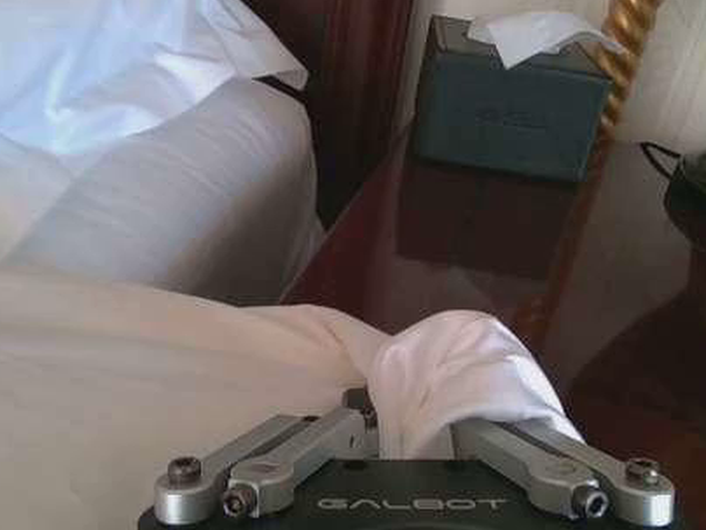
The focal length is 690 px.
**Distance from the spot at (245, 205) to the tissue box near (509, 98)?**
19.6 cm

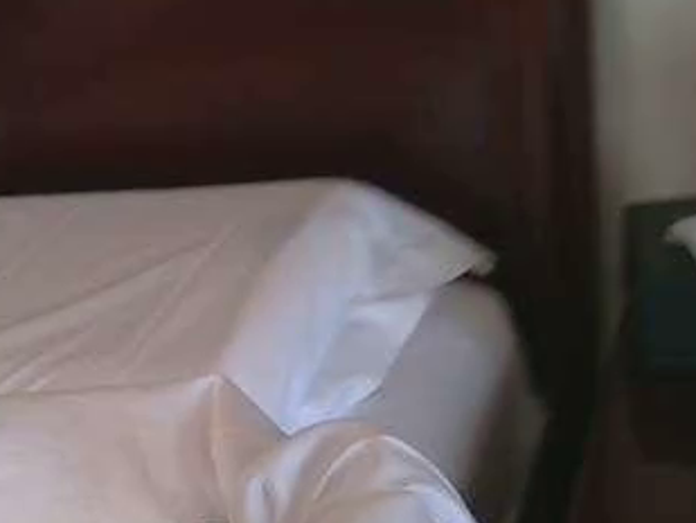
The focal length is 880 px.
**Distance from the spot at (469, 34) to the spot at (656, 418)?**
37.4 cm

